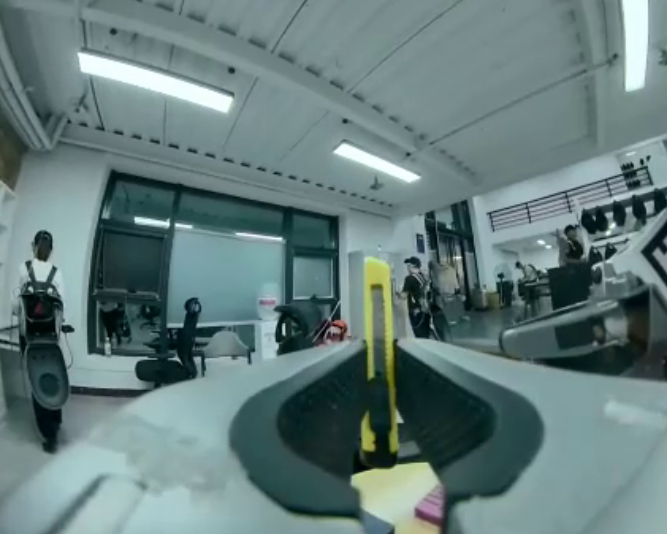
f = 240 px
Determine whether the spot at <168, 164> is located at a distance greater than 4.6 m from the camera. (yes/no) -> No.
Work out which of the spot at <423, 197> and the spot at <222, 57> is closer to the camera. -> The spot at <222, 57>.
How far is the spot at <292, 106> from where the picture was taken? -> 1.89 m.
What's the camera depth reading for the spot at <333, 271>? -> 4.16 m.
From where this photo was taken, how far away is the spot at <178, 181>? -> 2.82 m.
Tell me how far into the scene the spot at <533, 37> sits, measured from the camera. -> 0.82 m.
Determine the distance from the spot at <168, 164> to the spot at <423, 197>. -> 3.89 m.
